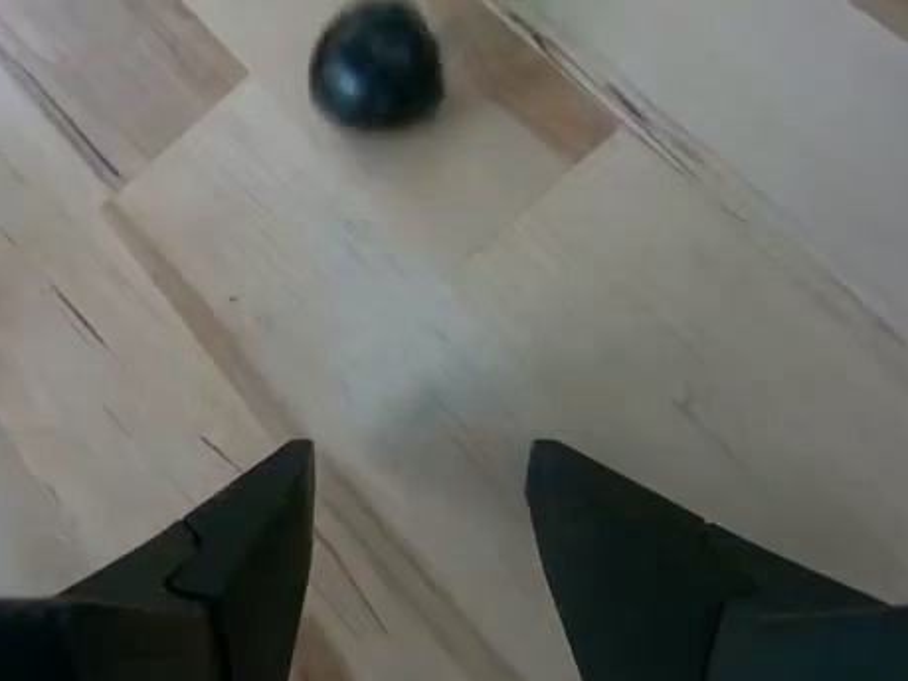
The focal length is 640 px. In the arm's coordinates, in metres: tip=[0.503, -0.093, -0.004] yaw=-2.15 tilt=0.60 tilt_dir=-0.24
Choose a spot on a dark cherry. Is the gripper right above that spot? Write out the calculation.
Dark cherry: at (374, 60)
Where the gripper would land: (441, 474)
Offset right in the image ≈ -0.009 m
Offset up in the image ≈ 0.076 m
Image right, in the arm's axes = (cos(yaw), sin(yaw)) = (cos(-2.15), sin(-2.15)) = (-0.547, -0.837)
Image up, in the arm's axes = (-sin(yaw), cos(yaw)) = (0.837, -0.547)
Move = offset right × image right + offset up × image up = -0.009 × (-0.547, -0.837) + 0.076 × (0.837, -0.547) = (0.069, -0.034) m
New position = tip + move = (0.503, -0.093) + (0.069, -0.034) = (0.572, -0.127) m
Length of the move = √(0.069² + (-0.034)²) = 0.077 m
Lined up (within 0.02 m)? 0.077 ≥ 0.02, so no
